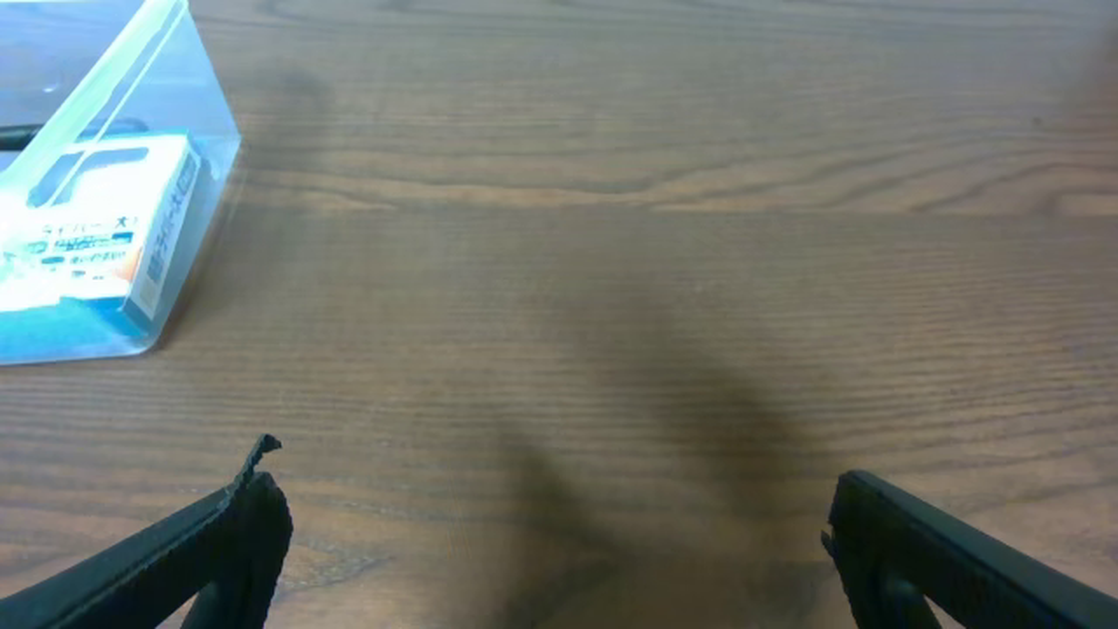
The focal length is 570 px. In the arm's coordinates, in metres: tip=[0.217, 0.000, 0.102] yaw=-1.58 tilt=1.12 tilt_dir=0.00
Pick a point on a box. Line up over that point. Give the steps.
Box: pixel (137, 194)
Going straight down, the gripper lands: below the image
Error right in the image: about -0.206 m
Error up in the image: about 0.181 m
Image right, in the arm's axes = (cos(yaw), sin(yaw)) = (cos(-1.58), sin(-1.58)) = (-0.009, -1.000)
Image up, in the arm's axes = (-sin(yaw), cos(yaw)) = (1.000, -0.009)
Move = error right * image right + error up * image up = -0.206 * (-0.009, -1.000) + 0.181 * (1.000, -0.009) = (0.183, 0.204) m
Target = tip + move = (0.217, 0.000) + (0.183, 0.204) = (0.400, 0.204) m
Distance to move = sqrt(0.183^2 + 0.204^2) = 0.274 m
Lined up before the move (within 0.02 m)? 0.274 >= 0.02, so no
